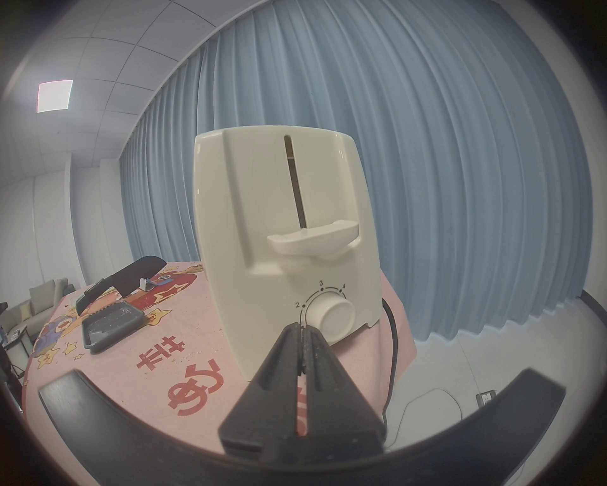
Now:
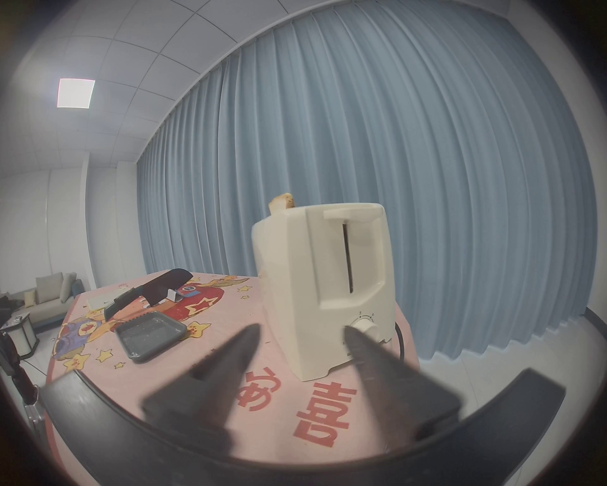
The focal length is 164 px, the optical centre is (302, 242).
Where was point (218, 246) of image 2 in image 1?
hidden
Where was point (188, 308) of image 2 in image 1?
[156, 295]
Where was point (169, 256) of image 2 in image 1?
[156, 250]
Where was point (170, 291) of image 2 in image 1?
[142, 281]
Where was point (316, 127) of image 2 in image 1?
[297, 104]
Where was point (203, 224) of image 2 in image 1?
[187, 214]
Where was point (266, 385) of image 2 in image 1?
[205, 383]
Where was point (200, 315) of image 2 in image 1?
[165, 302]
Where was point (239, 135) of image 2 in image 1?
[218, 118]
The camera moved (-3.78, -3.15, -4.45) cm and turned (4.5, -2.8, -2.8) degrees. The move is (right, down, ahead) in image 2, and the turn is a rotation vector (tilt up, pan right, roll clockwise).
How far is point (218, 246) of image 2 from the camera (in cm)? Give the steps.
Match in image 1: hidden, so can't triangulate
Depth ≈ 131.8 cm
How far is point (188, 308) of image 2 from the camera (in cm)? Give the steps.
Match in image 1: (156, 295)
Lens distortion: too large to triangulate
Depth ≈ 31.7 cm
